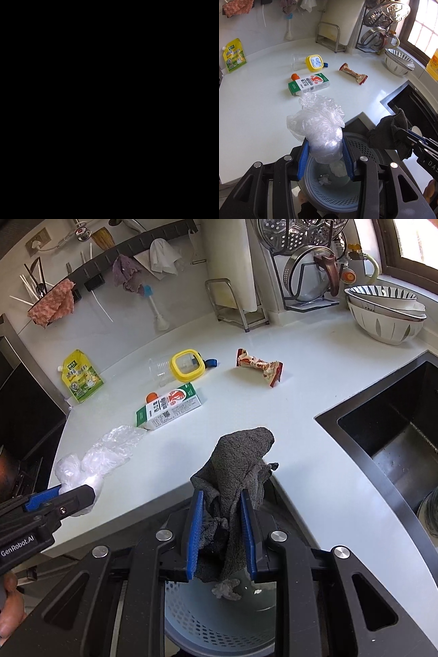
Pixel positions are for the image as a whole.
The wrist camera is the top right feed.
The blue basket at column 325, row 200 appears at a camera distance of 23.0 centimeters.
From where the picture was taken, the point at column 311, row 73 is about 38.1 centimeters away.
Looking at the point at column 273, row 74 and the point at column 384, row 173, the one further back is the point at column 273, row 74.
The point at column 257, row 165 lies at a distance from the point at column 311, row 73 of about 37.3 centimeters.
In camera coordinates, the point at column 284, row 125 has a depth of 24.3 centimeters.
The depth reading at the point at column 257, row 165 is 5.7 centimeters.
